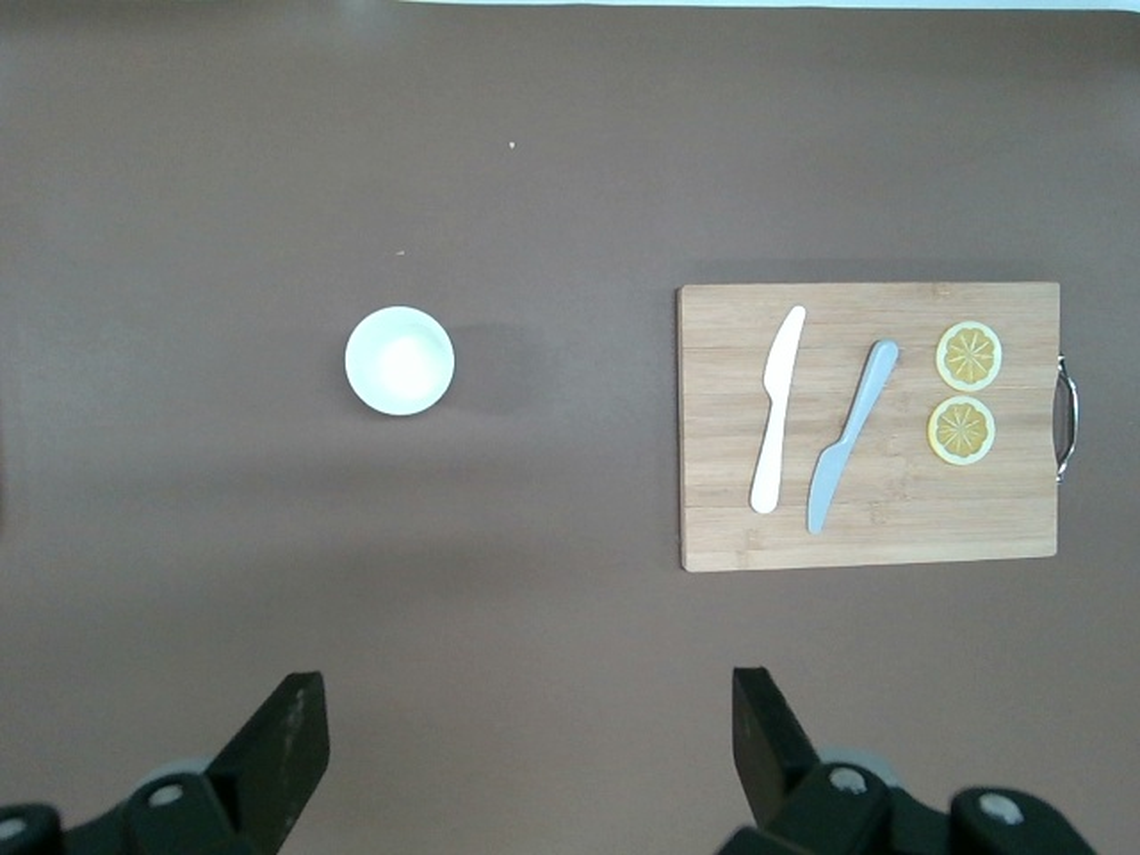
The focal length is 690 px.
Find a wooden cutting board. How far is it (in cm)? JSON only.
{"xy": [903, 508], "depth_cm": 58.3}
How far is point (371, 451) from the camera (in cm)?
56.8
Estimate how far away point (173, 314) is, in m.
0.554
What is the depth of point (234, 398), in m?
0.560
